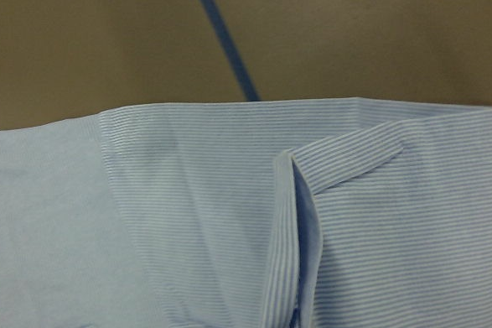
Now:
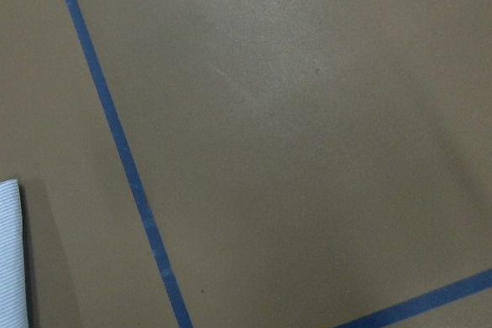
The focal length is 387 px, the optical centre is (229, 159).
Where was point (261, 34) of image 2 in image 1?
out of view
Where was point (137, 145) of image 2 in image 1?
[252, 60]
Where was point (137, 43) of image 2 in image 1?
out of view
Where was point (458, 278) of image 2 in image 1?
out of view
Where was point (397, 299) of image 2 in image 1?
out of view
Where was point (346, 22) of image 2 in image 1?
out of view
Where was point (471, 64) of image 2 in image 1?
out of view
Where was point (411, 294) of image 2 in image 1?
out of view
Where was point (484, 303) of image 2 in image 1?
out of view
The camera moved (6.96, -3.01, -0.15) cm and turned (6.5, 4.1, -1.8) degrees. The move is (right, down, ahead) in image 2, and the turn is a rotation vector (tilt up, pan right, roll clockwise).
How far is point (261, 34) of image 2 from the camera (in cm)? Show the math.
Match in image 1: out of view, so can't triangulate
Depth by eye ≈ 29.0 cm
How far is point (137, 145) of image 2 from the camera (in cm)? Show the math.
Match in image 1: (252, 60)
Lens distortion: small
With the camera's turn undone = (252, 60) rotated by (-6.5, -4.1, 1.8) degrees = (226, 106)
Shift in x = 226 - 137 = 89 px
Pixels from centre = 226 - 229 = -3 px
Depth = (focal length * move right - pixels from centre * move ahead) / shift = (387 * 6.96 - (-3) * (-0.15)) / 89 = (2693.52 - 0.45) / 89 = 2693.07 / 89 = 30.3 cm
